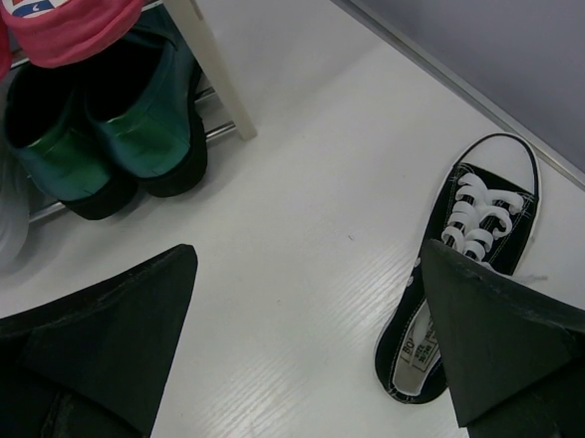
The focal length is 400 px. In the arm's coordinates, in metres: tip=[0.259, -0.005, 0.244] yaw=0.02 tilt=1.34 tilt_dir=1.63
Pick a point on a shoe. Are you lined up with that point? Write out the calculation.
Shoe: at (145, 119)
Spot straight below the gripper: (361, 336)
Offset right in the picture ≈ -0.157 m
Offset up in the picture ≈ 0.157 m
Picture right, in the arm's axes = (cos(yaw), sin(yaw)) = (cos(0.02), sin(0.02)) = (1.000, 0.020)
Picture up, in the arm's axes = (-sin(yaw), cos(yaw)) = (-0.020, 1.000)
Move = offset right × picture right + offset up × picture up = -0.157 × (1.000, 0.020) + 0.157 × (-0.020, 1.000) = (-0.160, 0.154) m
Goal = tip + move = (0.259, -0.005) + (-0.160, 0.154) = (0.099, 0.149) m
Length of the move = √((-0.160)² + 0.154²) = 0.222 m
Lined up (within 0.02 m)? 0.222 ≥ 0.02, so no
